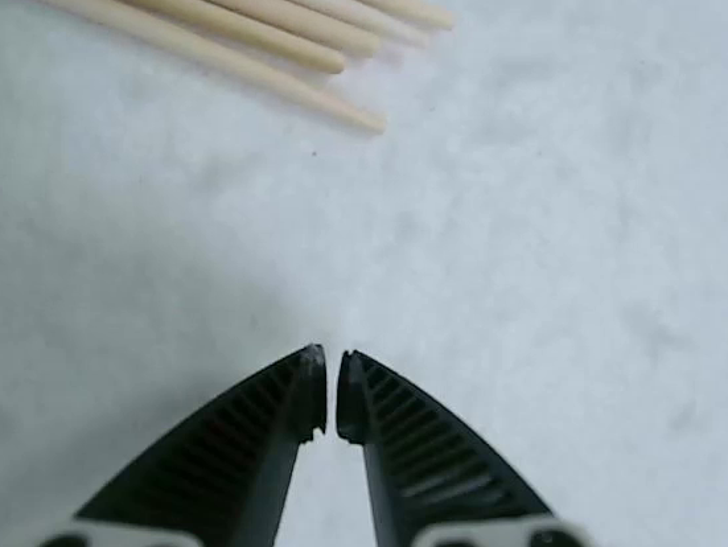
(1) How far away from the viewer does the spot at pixel (243, 68) sit? Give it in inches. No need to be exact. Number only.
Solution: 6
(2) I want the one farther from the camera, the spot at pixel (105, 266) or the spot at pixel (469, 164).
Solution: spot at pixel (469, 164)
(3) Camera-to-spot at pixel (60, 383) range? Give it in inches. No need to be exact. Number only.
Solution: 6
(4) Estimate how far from the lens the spot at pixel (196, 182) is. Give it in inches. No need to be exact. Number only.
Solution: 6
(5) Tell me the distance between the spot at pixel (620, 423) and the spot at pixel (469, 164). Give it in inches. No need to be exact. Number only.
Solution: 4
